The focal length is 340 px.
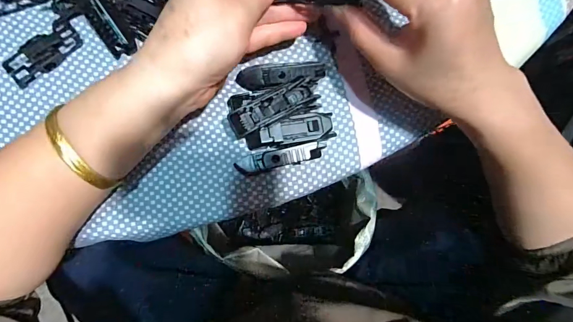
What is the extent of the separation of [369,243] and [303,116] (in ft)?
1.01

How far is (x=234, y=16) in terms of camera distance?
18.1 cm

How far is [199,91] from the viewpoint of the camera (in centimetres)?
19.2

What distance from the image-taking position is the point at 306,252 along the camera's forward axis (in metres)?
0.62

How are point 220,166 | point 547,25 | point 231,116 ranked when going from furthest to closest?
point 547,25, point 220,166, point 231,116

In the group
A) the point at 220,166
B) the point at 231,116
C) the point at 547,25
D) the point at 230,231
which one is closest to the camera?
the point at 231,116

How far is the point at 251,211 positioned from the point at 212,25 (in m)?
0.14

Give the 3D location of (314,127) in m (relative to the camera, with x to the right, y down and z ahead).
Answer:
(0.020, -0.025, 0.257)

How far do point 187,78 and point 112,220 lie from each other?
0.442 feet

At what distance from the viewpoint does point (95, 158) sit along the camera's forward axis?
0.19 m

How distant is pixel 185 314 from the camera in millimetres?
414

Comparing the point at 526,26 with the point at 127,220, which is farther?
the point at 526,26

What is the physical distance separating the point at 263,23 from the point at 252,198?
12.5 cm

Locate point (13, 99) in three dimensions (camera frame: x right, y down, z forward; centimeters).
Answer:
(-20.1, -4.5, 25.1)

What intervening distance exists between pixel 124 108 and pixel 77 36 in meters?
0.12

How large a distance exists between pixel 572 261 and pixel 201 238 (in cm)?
40.5

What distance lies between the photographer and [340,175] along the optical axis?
0.27 metres

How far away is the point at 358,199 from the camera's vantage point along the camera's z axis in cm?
52.7

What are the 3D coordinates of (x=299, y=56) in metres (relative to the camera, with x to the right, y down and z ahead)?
(0.010, -0.083, 0.273)

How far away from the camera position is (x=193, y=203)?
25.4cm

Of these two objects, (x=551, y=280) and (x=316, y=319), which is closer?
(x=551, y=280)

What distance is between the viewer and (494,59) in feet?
0.65
